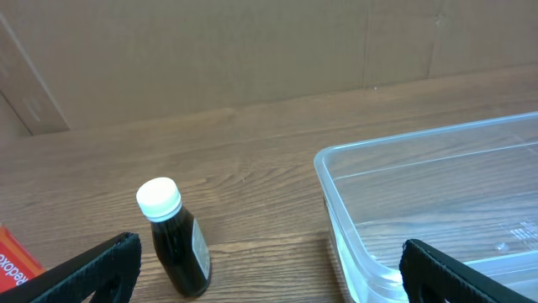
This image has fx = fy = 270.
Operator: How far from the tips of my gripper is the container near (435, 185), in mm? Number only.
Robot: 268
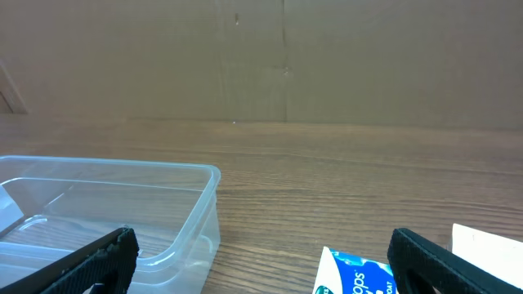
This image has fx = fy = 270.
Operator: How far from the tips of my gripper is the container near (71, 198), in mm? Number only.
Robot: 395
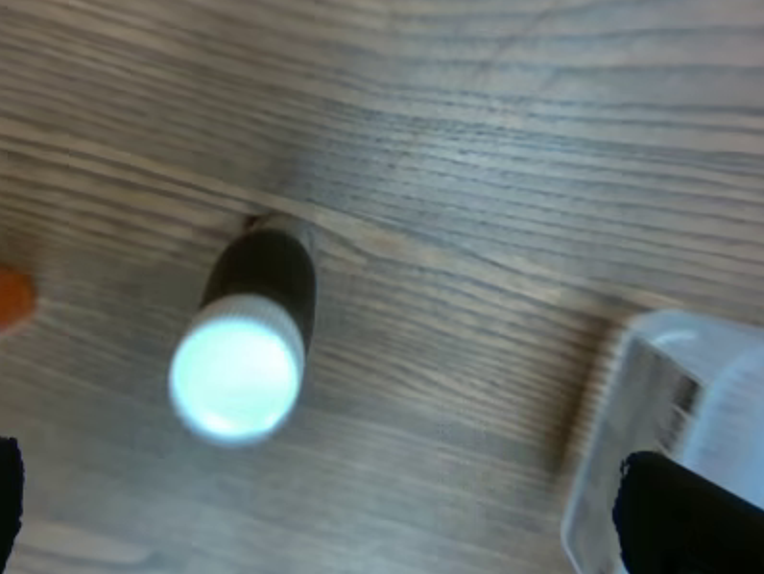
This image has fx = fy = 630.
Operator: How far from the tips of my gripper is the white cap near (235, 367), in mm? Number only.
Robot: 47
